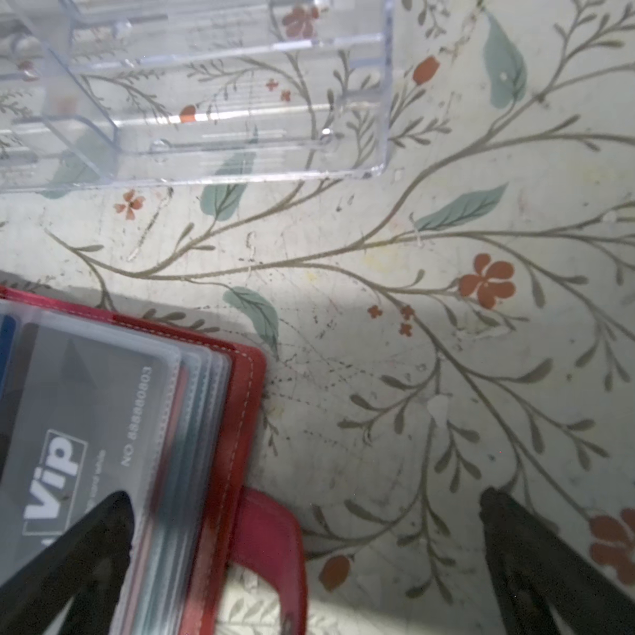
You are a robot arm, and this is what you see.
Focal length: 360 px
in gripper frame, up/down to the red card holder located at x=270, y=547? Around 1.9 centimetres down, I think.
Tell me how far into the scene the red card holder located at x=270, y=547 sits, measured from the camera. It's roughly 10.6 centimetres from the lens.
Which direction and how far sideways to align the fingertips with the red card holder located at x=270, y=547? 1.3 centimetres left or so.
